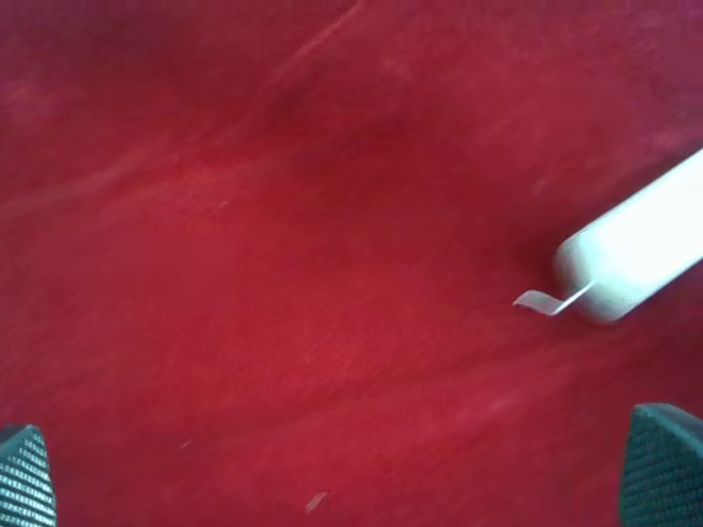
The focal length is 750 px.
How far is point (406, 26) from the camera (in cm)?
48.9
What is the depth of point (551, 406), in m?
0.383
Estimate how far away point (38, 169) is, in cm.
40.8
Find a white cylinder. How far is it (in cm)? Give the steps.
Location: (642, 244)
Edge pixels: (603, 215), (656, 293)
Span in the image = √((656 - 603)² + (293 - 215)²) = 94 px
Physical span ≈ 4.9 cm
Depth = focal length · physical span / span in the image = 750 · 4.9 / 94 = 39.1 cm
